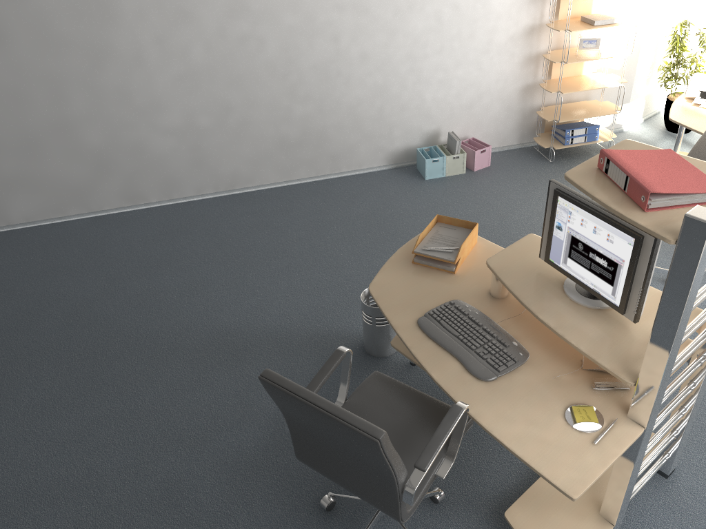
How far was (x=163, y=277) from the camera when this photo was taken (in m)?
4.35

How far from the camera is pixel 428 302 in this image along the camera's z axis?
2.77 m

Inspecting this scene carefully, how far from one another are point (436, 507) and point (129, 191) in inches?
146

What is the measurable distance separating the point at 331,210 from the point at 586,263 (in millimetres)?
2854

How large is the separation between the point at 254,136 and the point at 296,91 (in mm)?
506

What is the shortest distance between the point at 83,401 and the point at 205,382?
0.67m

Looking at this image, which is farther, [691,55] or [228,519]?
[691,55]

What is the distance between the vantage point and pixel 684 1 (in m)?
5.63

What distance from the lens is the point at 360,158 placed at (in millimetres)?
5450

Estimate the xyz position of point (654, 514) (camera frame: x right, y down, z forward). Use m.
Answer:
(1.30, 1.08, 2.64)

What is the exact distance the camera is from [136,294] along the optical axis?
4.21 meters

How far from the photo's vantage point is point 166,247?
4.68 m

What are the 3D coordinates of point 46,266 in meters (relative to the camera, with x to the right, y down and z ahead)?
(-2.29, 0.01, 4.57)

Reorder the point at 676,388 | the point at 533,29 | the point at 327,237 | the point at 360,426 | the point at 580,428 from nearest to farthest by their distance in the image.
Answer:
1. the point at 360,426
2. the point at 580,428
3. the point at 676,388
4. the point at 327,237
5. the point at 533,29

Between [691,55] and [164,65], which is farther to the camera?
[691,55]

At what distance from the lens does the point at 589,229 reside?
2310 millimetres

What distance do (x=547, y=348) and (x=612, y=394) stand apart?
1.02 feet

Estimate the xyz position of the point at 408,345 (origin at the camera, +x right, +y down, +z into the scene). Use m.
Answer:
(0.23, 0.34, 2.55)

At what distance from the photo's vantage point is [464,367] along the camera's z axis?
2421 mm

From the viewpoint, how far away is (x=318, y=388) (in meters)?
2.36

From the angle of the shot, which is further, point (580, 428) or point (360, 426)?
point (580, 428)

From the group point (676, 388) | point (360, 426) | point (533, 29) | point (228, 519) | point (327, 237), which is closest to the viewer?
point (360, 426)

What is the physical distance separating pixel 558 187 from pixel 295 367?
72.1 inches
